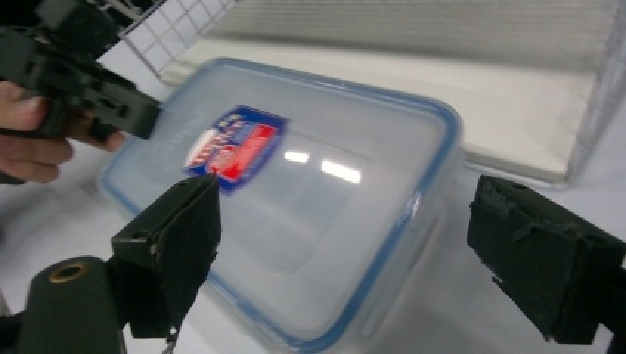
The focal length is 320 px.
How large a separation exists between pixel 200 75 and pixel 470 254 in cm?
21.1

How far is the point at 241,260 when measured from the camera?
5.53 inches

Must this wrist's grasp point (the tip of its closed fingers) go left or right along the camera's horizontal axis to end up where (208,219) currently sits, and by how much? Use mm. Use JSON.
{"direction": "left", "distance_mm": 37}

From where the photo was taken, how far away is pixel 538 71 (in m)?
0.206

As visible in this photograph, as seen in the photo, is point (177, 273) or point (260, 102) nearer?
point (177, 273)

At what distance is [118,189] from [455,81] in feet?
0.759

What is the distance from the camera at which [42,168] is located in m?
0.245

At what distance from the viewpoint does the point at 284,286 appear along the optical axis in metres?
0.128

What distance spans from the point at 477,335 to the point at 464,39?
208 mm

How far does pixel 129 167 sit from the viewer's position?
0.200m

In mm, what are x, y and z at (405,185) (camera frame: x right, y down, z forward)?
(39, 3, 133)

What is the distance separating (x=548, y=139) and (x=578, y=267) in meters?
0.144

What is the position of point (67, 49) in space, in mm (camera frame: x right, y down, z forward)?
(-181, -95, 235)

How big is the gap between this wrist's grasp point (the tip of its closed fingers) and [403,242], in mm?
32

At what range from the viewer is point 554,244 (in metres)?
0.068

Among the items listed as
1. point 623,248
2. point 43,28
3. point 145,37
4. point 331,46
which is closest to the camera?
point 623,248

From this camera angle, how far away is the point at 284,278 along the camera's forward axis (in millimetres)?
130

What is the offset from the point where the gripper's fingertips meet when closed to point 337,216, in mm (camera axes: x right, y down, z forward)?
(2, 8, 24)

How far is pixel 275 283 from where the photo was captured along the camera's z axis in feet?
0.428

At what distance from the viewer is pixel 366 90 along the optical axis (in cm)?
16.6

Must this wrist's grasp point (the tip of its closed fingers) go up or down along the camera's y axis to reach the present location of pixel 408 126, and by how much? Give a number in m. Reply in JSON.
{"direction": "up", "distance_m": 0.032}

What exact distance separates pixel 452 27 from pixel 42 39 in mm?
303

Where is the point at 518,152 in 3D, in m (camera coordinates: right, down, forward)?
(0.116, -0.014, 0.179)

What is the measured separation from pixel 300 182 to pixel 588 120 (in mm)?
166

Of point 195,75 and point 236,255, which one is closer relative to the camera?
point 236,255

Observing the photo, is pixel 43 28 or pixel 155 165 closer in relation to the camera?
pixel 155 165

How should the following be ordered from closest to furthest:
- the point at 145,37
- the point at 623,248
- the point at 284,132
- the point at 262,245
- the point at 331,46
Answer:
the point at 623,248
the point at 262,245
the point at 284,132
the point at 331,46
the point at 145,37
